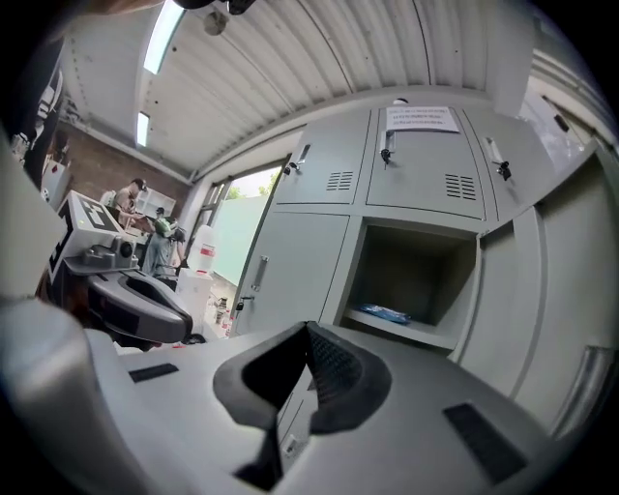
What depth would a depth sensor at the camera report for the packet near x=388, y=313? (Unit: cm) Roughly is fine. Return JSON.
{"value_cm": 29}
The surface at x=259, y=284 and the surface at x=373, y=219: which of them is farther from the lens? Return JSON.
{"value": "surface at x=259, y=284"}
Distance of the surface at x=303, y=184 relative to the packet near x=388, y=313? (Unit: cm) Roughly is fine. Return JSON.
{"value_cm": 43}
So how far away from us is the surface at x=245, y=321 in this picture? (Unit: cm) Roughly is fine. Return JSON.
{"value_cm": 40}
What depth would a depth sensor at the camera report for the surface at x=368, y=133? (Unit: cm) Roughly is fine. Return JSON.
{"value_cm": 37}
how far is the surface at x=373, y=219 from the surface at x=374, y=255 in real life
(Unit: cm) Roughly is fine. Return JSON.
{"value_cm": 39}
